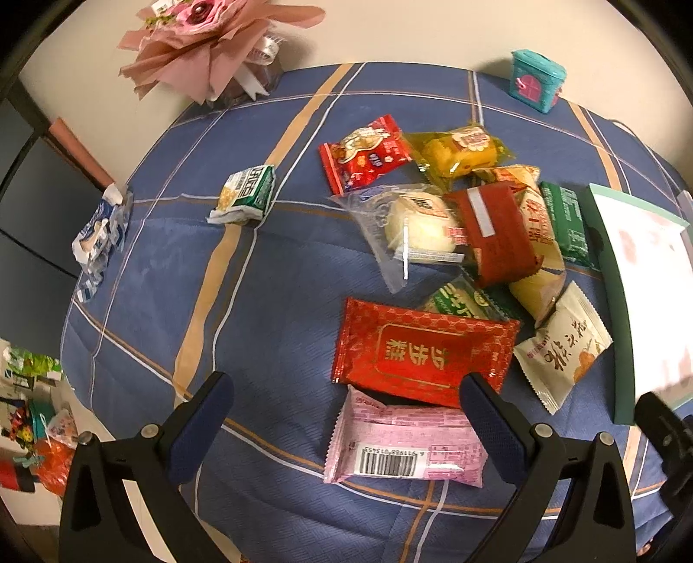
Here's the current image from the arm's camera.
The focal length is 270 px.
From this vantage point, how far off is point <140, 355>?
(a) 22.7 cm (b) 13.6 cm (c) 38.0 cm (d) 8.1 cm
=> (a)
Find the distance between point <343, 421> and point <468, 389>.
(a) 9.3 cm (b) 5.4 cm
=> (a)
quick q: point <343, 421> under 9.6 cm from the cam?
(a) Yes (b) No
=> (b)
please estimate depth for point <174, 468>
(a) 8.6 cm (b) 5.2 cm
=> (b)
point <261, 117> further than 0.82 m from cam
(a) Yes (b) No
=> (b)
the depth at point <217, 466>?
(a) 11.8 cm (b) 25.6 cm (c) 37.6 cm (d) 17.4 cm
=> (d)
